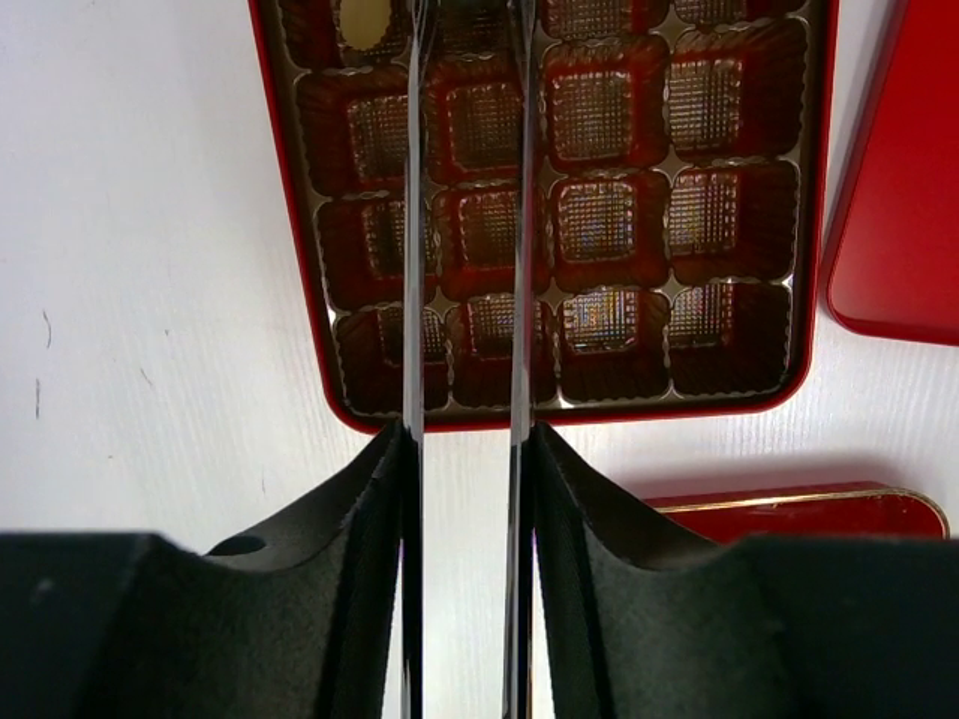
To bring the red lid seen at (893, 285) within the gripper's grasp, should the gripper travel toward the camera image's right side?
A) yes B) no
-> A
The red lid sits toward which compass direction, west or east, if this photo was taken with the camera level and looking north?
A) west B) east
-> B
